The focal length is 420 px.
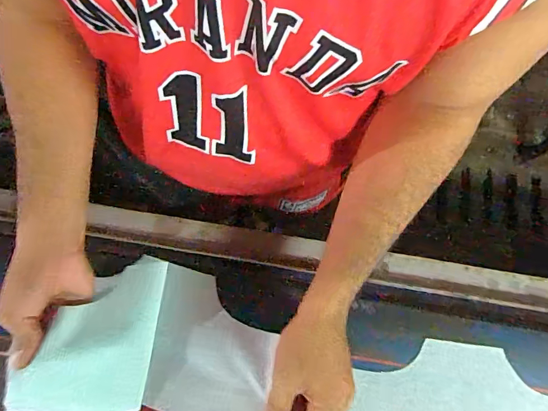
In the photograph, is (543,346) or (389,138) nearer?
(389,138)

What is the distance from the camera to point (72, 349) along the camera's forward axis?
44.8cm

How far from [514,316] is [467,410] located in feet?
0.408

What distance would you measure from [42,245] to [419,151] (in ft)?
1.236

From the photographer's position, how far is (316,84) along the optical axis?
282 millimetres

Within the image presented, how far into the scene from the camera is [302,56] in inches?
10.23

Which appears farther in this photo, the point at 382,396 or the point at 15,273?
the point at 382,396

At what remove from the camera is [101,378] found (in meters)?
0.457

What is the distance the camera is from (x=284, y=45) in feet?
0.829

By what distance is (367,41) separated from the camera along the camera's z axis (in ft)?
0.781

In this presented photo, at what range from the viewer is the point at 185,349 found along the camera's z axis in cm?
49.0

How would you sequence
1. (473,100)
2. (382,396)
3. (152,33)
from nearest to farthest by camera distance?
(152,33) < (473,100) < (382,396)

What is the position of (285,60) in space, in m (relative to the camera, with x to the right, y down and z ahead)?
(0.007, -0.094, 0.269)

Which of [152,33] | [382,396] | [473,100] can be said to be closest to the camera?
[152,33]

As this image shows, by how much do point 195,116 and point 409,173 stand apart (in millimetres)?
206

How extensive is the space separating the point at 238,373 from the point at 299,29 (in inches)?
14.61

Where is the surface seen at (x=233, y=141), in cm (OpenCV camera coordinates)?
(-3.7, -5.9, 37.9)

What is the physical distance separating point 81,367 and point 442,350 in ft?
1.323

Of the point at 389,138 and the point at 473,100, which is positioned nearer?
the point at 473,100

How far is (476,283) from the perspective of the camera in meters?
0.548

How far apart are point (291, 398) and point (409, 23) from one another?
1.151 ft

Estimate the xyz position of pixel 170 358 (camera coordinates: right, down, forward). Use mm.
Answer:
(-117, 169, 485)

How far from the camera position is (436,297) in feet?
1.773
